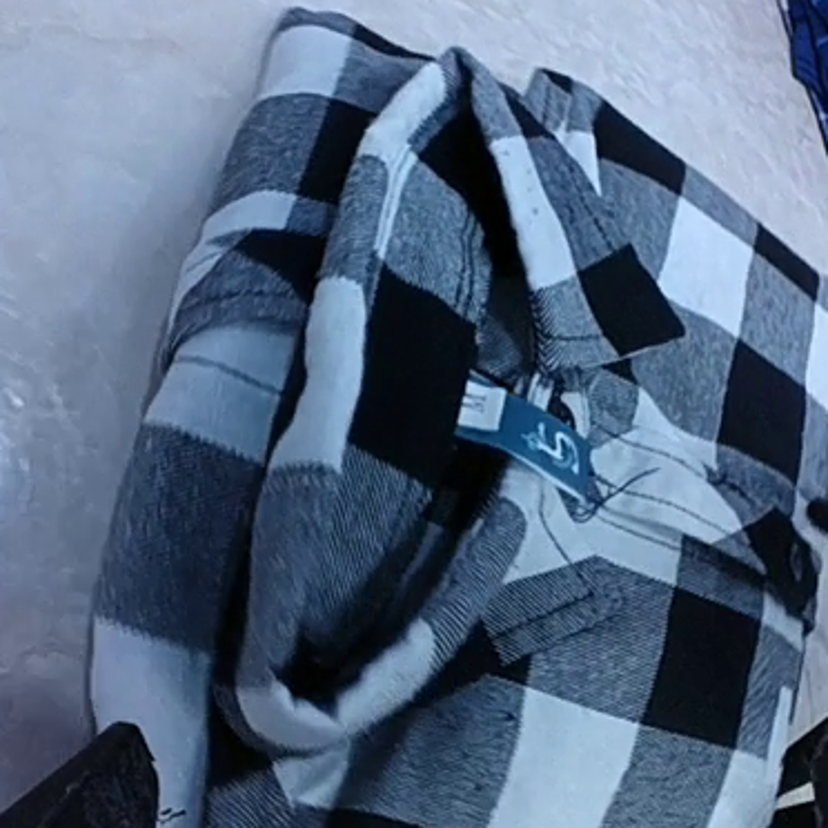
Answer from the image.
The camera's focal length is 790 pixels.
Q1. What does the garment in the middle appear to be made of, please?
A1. Soft woven fabric, perhaps cotton flannel

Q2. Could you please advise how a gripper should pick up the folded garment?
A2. Grip several layers of the fabric together and lift slowly so that it stays folded.

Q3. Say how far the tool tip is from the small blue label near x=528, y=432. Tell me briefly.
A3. Distance is 97 mm.

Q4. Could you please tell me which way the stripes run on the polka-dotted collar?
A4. The collar is checked, not polka-dotted

